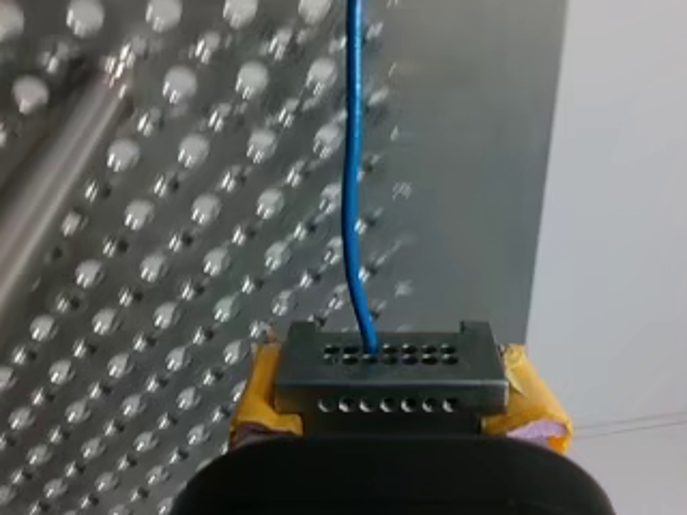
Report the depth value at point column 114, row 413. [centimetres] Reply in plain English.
From the lens, point column 114, row 413 is about 25 centimetres away.
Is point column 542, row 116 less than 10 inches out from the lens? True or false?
True.
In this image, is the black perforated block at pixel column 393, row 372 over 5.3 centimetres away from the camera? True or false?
True.
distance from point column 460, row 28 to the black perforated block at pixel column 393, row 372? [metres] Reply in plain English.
The 3D distance between point column 460, row 28 and the black perforated block at pixel column 393, row 372 comes to 0.11 metres.
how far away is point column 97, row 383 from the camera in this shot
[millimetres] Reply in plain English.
Point column 97, row 383 appears at a camera distance of 238 millimetres.
